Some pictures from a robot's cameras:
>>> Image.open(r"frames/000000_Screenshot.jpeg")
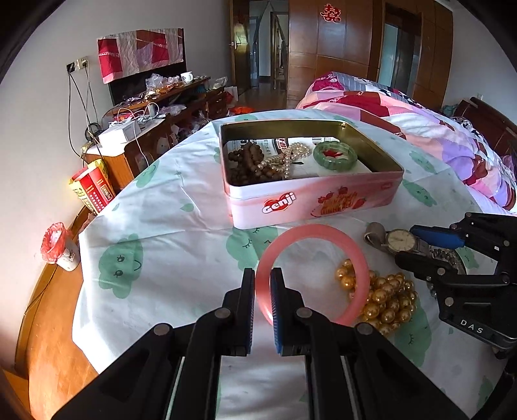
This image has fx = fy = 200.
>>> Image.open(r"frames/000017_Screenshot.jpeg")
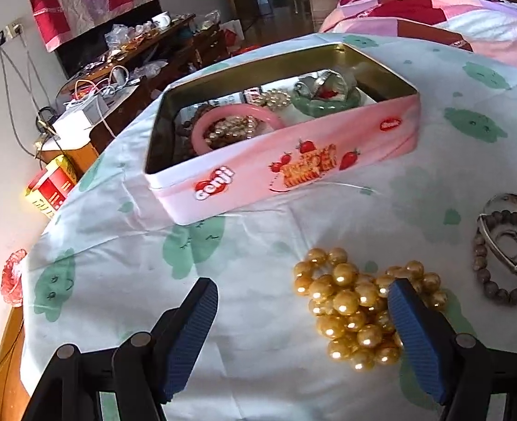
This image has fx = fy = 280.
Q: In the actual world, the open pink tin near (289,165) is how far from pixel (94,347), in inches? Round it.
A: The distance of the open pink tin near (289,165) from pixel (94,347) is about 7 inches.
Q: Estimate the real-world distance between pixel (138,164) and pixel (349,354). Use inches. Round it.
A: Pixel (138,164) and pixel (349,354) are 9 inches apart.
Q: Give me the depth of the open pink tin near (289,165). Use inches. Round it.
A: The camera sees the open pink tin near (289,165) at a depth of 7 inches.
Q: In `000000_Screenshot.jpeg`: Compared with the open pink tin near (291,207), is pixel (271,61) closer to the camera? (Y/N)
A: N
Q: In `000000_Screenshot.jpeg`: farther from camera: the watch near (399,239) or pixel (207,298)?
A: Of the pair the watch near (399,239) and pixel (207,298), the one farther out is the watch near (399,239).
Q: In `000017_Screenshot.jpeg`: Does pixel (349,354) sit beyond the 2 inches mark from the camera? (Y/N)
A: Y
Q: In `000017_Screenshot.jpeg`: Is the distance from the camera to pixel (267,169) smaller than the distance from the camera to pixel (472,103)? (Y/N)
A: Y
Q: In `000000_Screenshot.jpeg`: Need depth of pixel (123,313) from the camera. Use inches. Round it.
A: The z-distance from the camera to pixel (123,313) is 4 inches.
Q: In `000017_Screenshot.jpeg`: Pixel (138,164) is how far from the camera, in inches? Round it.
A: Pixel (138,164) has a depth from the camera of 10 inches.
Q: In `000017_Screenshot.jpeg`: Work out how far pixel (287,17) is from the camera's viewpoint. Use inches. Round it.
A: The camera is separated from pixel (287,17) by 125 inches.
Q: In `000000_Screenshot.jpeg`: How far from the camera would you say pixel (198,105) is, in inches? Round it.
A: Along the camera's viewing axis, pixel (198,105) is 55 inches out.
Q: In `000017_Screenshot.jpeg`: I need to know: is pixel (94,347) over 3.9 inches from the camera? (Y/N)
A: Y
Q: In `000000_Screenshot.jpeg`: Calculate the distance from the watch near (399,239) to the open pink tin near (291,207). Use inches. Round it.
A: From the watch near (399,239) to the open pink tin near (291,207) it is 4 inches.
